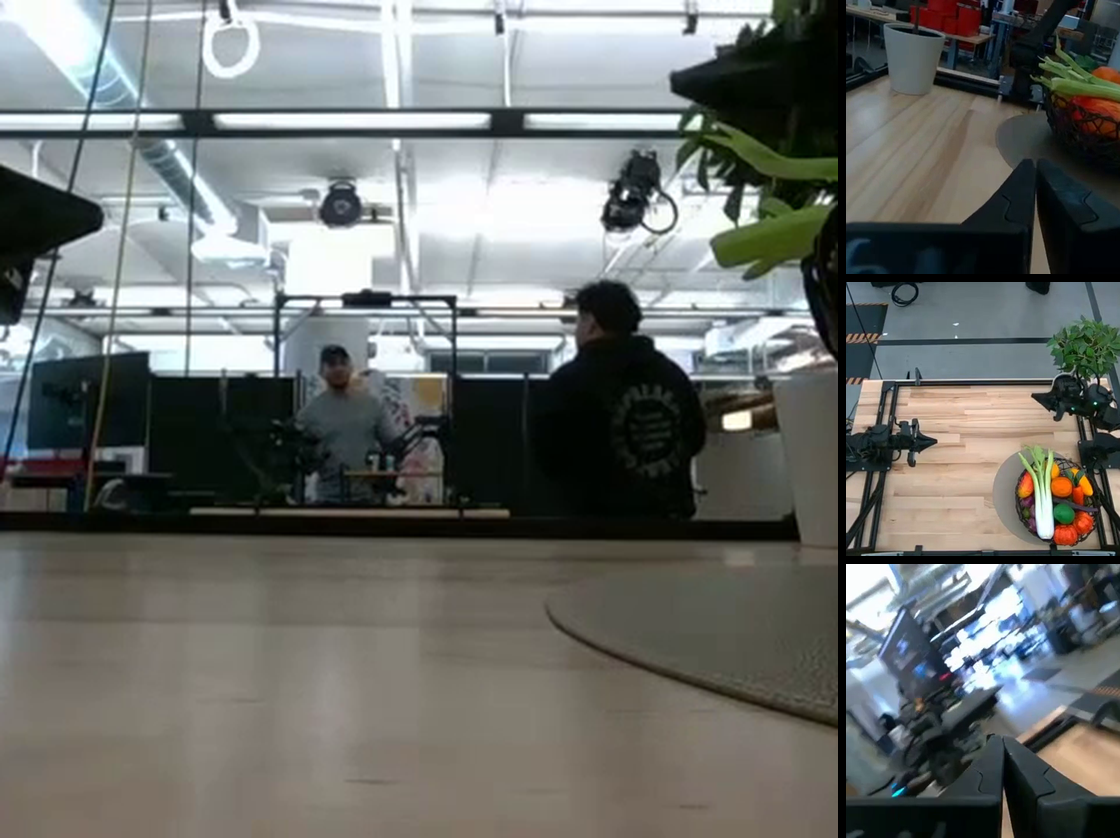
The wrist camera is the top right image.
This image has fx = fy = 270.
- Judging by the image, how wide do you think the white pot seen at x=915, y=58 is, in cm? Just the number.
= 10.8
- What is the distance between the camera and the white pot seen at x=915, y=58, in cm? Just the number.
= 57.8
